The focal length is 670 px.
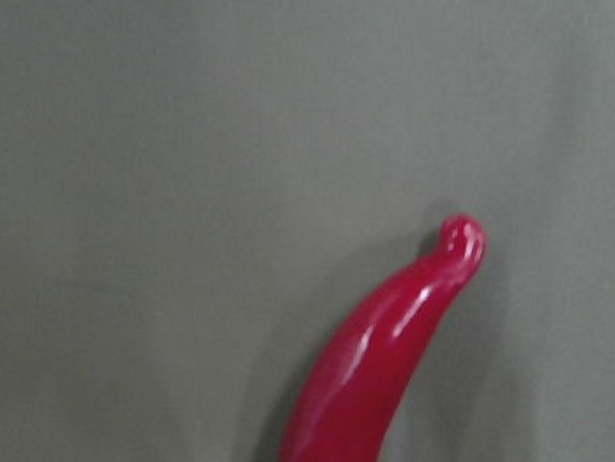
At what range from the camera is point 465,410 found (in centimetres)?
17.1

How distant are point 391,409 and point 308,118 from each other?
76mm

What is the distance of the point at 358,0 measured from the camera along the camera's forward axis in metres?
0.170

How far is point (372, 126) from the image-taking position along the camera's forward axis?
0.170m

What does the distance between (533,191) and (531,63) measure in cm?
3.3

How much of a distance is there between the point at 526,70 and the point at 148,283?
11.0 cm

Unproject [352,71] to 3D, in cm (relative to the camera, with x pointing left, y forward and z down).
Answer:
(-1.1, 17.0, -4.0)

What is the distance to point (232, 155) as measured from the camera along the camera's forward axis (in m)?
0.169

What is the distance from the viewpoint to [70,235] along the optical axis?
6.63 inches

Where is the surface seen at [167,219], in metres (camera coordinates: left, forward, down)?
(0.035, 0.169, -0.003)

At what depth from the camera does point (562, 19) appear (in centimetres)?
17.1

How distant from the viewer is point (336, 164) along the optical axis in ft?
0.558

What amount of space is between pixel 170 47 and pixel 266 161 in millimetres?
37

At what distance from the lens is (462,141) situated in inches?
6.73

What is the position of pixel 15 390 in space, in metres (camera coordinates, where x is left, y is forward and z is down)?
(0.072, 0.168, 0.039)

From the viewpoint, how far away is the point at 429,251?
17.1 cm

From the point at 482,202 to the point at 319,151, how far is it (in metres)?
0.044
